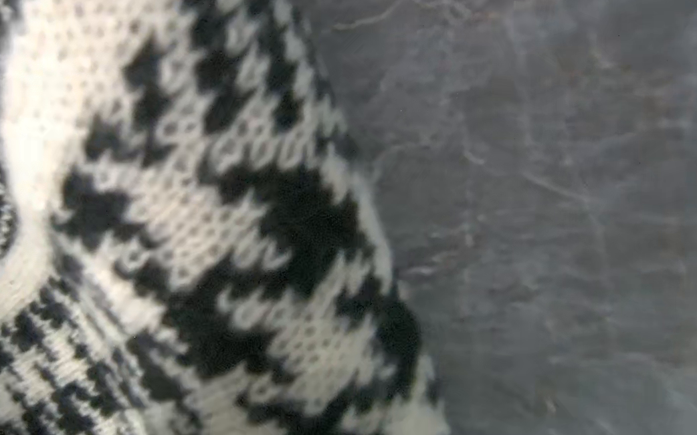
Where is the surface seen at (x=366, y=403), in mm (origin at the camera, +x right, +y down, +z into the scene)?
(3, 31, 81)

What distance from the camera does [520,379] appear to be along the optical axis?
0.305ft

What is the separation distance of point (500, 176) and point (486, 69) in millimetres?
17

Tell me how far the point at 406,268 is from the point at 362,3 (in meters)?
0.05

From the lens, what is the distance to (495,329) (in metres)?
0.09

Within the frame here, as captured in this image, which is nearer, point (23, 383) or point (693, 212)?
point (693, 212)

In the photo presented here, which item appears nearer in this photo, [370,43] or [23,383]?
[370,43]

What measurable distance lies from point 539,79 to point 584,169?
0.052 ft

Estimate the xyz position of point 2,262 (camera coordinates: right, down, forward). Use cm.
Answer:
(-10.2, 1.2, 11.7)

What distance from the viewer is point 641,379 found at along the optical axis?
87 mm

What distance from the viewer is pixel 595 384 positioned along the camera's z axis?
8.9 centimetres

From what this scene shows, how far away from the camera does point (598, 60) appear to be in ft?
0.26

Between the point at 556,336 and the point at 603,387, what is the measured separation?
0.44 inches

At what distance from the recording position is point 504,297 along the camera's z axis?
9.0 cm

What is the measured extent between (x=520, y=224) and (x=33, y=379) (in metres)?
0.14

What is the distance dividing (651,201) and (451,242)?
30mm

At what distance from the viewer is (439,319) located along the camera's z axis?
9.4 centimetres

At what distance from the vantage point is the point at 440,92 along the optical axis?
85 millimetres

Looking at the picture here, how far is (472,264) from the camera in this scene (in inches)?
3.56

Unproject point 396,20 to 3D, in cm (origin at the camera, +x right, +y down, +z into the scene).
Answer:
(0.8, -3.3, 8.5)
